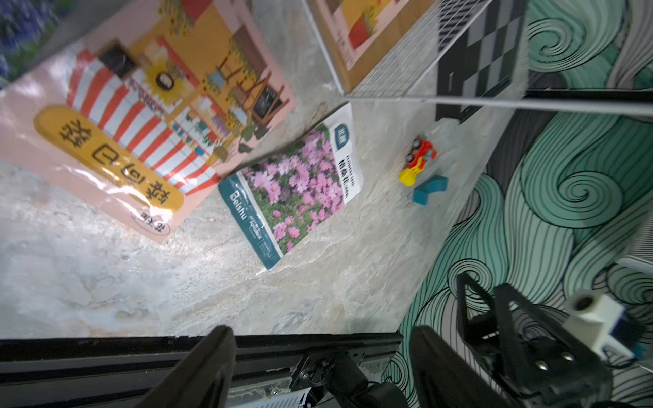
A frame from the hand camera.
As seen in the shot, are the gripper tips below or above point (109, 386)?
In the shot, the gripper tips are above point (109, 386).

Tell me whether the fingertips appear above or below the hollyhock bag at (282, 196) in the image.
In the image, the fingertips are below the hollyhock bag at (282, 196).

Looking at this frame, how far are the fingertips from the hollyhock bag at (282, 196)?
Around 17.7 cm to the hollyhock bag at (282, 196).

